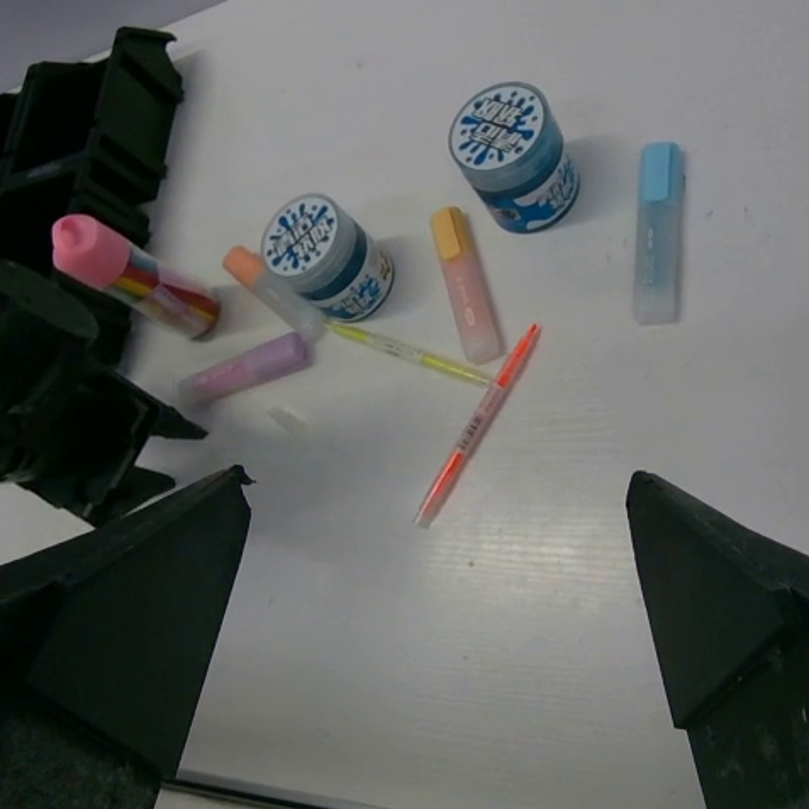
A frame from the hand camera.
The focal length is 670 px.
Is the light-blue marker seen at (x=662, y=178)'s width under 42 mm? Yes
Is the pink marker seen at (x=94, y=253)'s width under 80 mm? Yes
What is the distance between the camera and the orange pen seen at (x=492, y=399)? 409 mm
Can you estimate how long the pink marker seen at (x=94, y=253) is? 130 mm
